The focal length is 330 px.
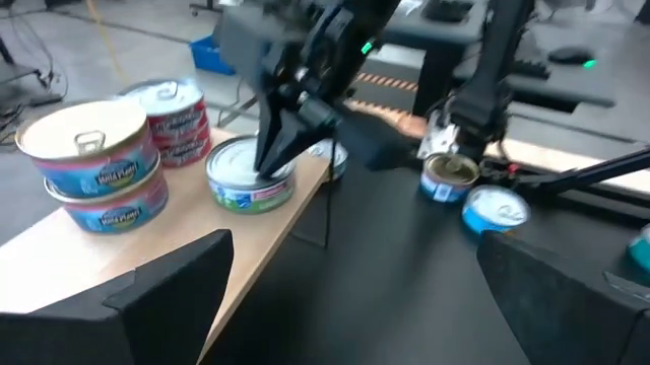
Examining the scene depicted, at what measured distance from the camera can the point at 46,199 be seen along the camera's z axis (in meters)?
1.64

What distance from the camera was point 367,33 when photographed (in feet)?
0.74

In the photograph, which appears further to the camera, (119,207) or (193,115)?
(193,115)

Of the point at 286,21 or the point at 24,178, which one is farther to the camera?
the point at 24,178

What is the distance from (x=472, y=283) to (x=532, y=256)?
0.38 metres

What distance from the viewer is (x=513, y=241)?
9.4cm

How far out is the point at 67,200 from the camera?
24.7 cm

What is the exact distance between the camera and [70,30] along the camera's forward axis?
3384 millimetres

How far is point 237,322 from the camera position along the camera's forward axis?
0.37 meters

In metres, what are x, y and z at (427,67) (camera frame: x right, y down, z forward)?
(0.258, -0.308, 0.851)

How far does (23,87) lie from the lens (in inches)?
96.92

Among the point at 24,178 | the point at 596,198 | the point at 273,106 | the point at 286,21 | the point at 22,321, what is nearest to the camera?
the point at 22,321

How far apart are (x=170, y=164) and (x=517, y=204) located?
18.85 inches

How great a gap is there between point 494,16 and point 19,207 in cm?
210.7

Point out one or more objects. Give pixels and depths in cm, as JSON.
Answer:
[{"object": "single green-labelled silver-lidded tin", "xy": [249, 180], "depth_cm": 28.7}]

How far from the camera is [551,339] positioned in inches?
3.03

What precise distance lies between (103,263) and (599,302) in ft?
0.98

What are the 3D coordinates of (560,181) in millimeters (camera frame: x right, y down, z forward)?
(374, -6, 525)
